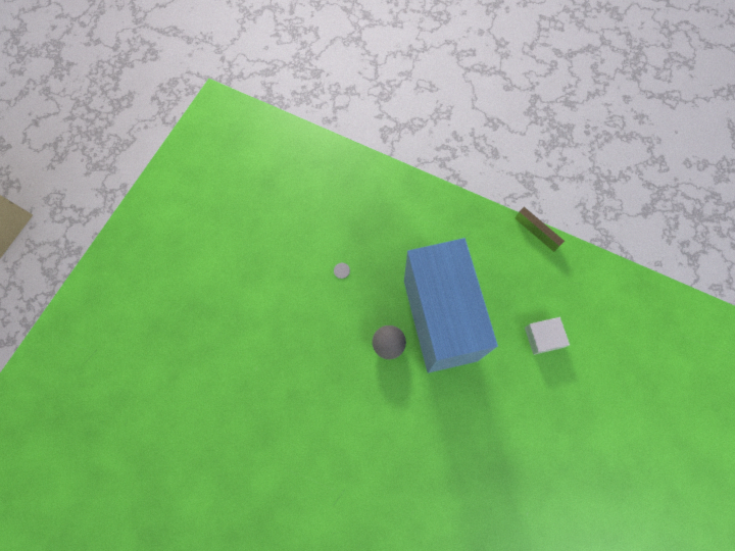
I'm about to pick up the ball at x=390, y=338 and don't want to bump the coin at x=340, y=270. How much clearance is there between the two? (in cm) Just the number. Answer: 8.9
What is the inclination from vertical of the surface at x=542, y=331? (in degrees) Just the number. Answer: 90
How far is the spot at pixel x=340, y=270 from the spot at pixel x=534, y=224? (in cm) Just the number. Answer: 26.7
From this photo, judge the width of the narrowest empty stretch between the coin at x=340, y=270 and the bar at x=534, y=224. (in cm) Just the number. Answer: 24.0
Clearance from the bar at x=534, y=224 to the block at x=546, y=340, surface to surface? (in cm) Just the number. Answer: 9.6
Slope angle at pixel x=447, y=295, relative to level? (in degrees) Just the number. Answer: 0
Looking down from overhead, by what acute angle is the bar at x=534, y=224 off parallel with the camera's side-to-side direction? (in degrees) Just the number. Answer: 46
